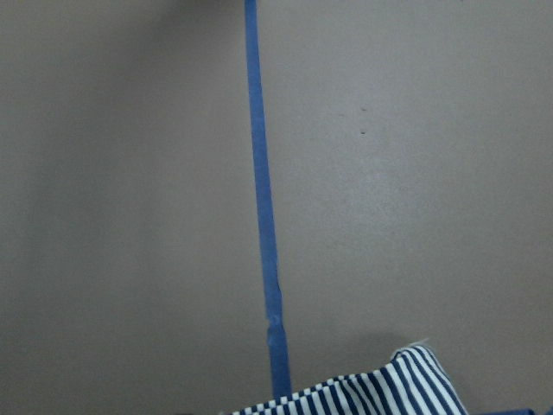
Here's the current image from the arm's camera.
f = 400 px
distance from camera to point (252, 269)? 24.0 centimeters
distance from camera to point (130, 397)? 20.8 centimeters
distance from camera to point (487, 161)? 27.6 centimeters
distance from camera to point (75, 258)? 24.2 centimeters
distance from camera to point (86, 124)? 28.8 centimeters
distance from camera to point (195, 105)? 29.6 centimeters
